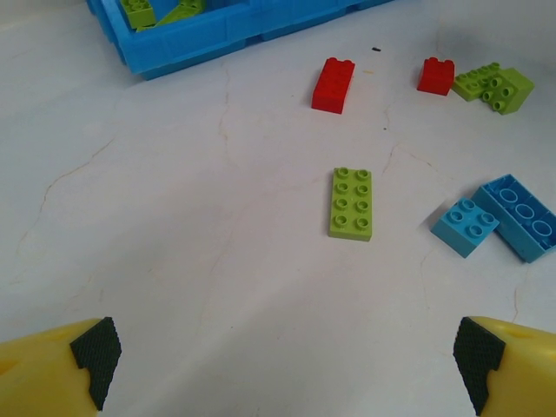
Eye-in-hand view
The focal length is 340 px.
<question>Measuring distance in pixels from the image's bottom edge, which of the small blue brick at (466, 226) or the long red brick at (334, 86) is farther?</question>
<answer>the long red brick</answer>
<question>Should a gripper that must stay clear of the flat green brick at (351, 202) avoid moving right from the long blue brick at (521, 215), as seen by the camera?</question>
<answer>no</answer>
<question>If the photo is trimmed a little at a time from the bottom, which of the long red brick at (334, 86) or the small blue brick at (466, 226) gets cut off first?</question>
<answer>the small blue brick</answer>
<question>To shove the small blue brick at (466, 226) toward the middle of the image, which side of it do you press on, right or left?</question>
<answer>right</answer>
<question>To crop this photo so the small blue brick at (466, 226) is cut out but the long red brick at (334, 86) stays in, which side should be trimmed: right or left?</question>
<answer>right</answer>
